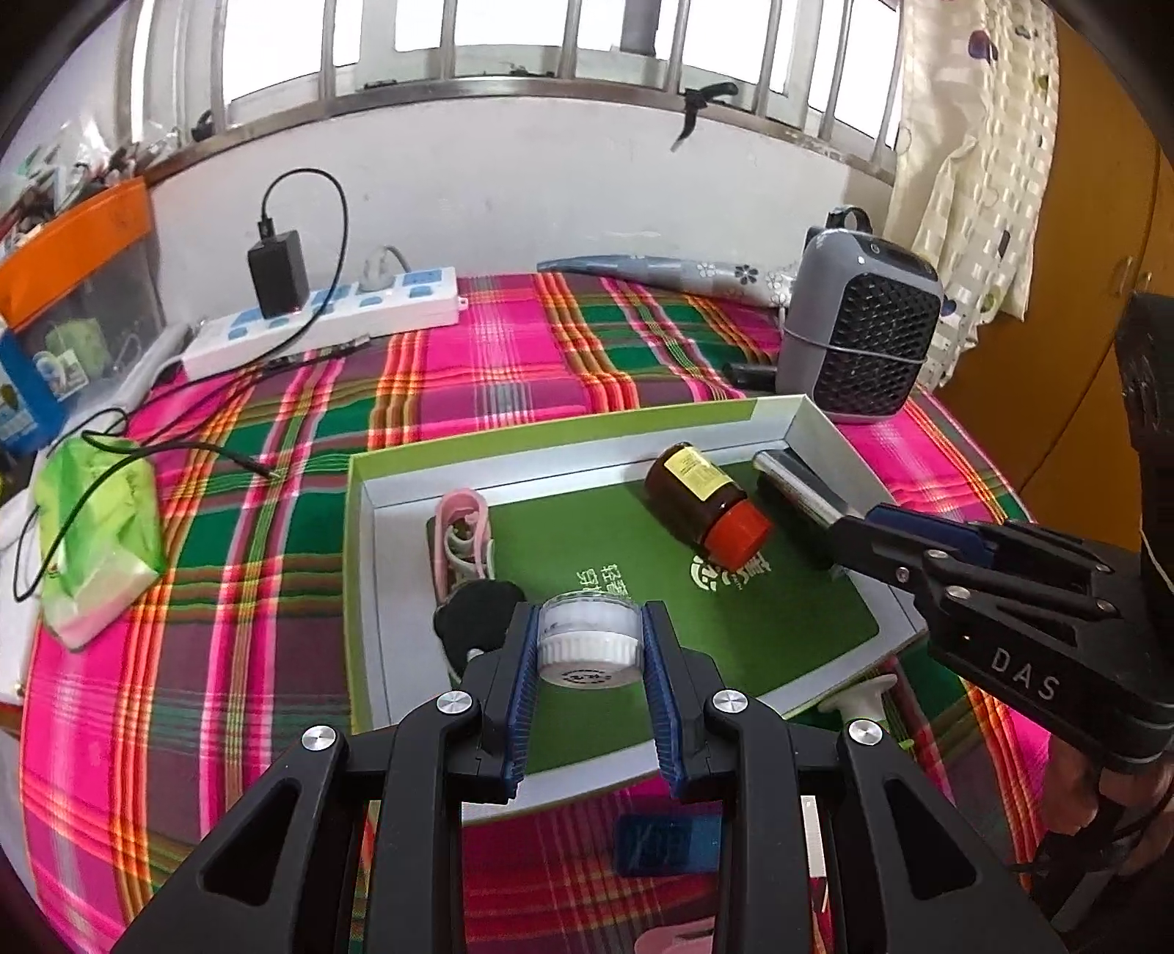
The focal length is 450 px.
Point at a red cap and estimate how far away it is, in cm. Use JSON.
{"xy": [739, 534], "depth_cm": 17.4}
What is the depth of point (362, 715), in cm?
11.3
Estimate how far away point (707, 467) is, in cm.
18.9
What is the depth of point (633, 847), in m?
0.11
